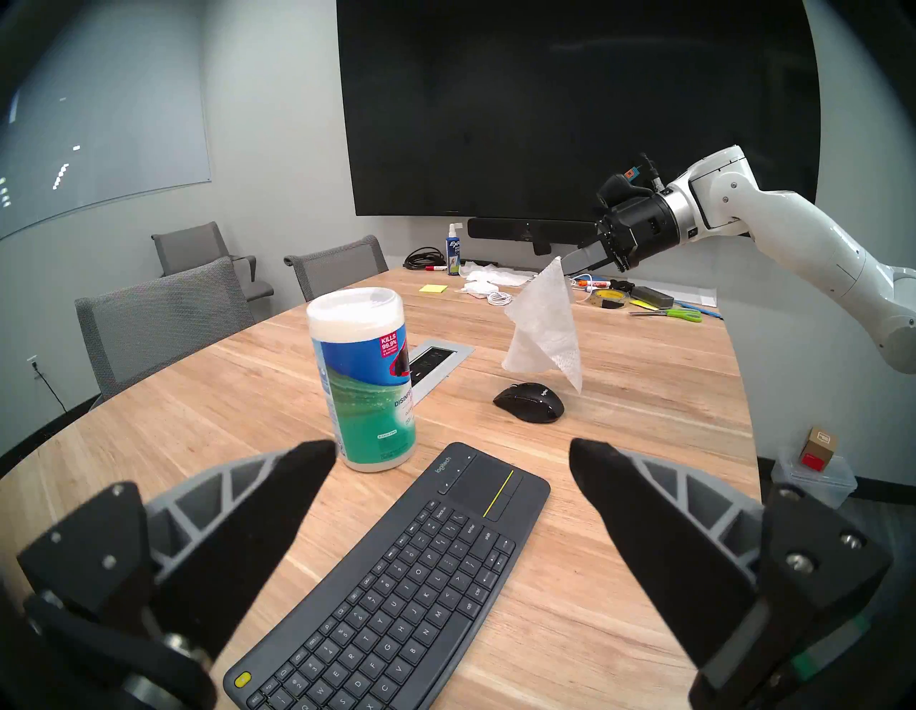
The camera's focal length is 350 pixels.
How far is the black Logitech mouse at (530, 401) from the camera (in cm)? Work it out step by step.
Actual size ≈ 8.9 cm
Endpoints: (507, 388), (558, 417)
Apparent size = √((558 − 507)² + (417 − 388)²) = 59 px
Distance from the camera = focal length × actual size ÷ apparent size = 350 × 8.9 ÷ 59 = 52.8 cm
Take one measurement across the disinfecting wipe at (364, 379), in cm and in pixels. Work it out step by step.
Actual size ≈ 9.9 cm
Endpoints: (322, 386), (409, 372)
Apparent size = √((409 − 322)² + (386 − 372)²) = 88 px
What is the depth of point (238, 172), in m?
2.007
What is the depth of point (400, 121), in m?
1.255
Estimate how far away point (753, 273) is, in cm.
101.3
